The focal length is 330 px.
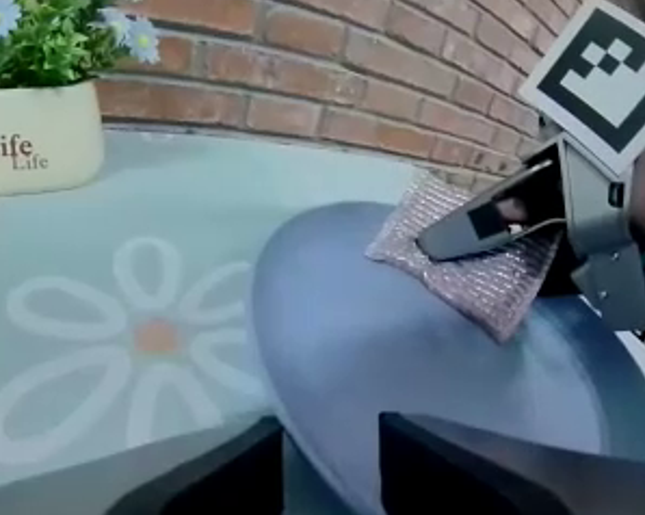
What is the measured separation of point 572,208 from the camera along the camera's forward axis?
128 mm

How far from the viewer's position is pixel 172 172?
0.28 metres

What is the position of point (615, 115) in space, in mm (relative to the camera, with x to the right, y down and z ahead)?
(126, -62, 106)

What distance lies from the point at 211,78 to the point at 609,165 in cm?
41.0

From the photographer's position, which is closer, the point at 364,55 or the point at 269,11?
the point at 269,11

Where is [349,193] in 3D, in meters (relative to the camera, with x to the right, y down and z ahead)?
(0.029, -0.069, 0.350)

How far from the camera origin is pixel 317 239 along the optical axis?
0.662 ft

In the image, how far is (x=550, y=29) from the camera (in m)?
0.53

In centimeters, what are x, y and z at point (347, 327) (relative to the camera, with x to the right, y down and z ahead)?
(1.3, 3.8, 17.2)

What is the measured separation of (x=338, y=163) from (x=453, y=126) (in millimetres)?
300

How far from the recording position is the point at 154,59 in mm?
212

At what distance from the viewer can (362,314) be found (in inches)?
7.21

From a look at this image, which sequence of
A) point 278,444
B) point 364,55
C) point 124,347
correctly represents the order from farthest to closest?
1. point 364,55
2. point 124,347
3. point 278,444

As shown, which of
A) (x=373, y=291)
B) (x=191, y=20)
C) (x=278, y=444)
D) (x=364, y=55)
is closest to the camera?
(x=278, y=444)

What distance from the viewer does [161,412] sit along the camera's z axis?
110mm

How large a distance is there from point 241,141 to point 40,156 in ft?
0.84

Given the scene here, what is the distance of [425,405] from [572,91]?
16.3cm

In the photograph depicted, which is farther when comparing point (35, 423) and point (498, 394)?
point (498, 394)

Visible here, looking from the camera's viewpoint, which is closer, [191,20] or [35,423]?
[35,423]

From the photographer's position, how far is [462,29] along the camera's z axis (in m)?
0.46

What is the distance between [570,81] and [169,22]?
392 mm

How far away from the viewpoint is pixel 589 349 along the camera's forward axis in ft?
0.62

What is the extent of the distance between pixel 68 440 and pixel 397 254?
216mm
